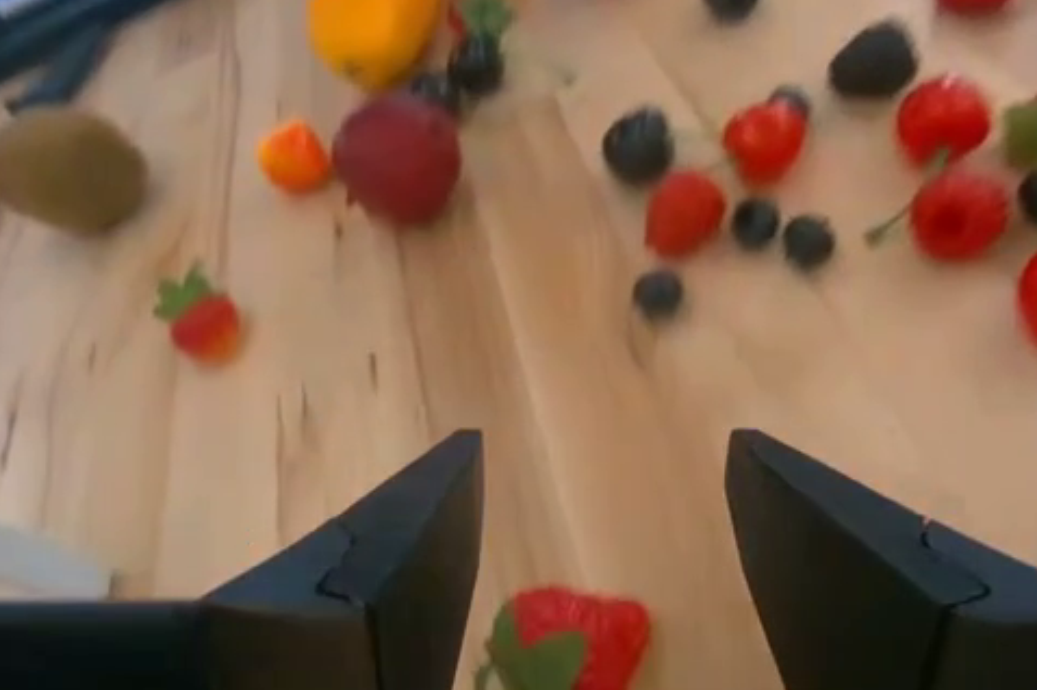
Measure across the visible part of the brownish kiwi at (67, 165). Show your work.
Physical span: about 5.5 cm
Opposite edges: (44, 223), (88, 114)
Apparent span = sqrt((88 - 44)^2 + (223 - 114)^2) = 118 px
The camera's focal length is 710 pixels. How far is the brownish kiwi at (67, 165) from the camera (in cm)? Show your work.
Distance = focal length * physical span / apparent span = 710 * 5.5 / 118 = 33.1 cm
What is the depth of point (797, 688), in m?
0.084
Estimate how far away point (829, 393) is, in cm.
18.2
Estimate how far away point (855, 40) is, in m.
0.225
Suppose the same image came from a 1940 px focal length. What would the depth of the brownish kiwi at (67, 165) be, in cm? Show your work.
Distance = focal length * physical span / apparent span = 1940 * 5.5 / 118 = 90.4 cm
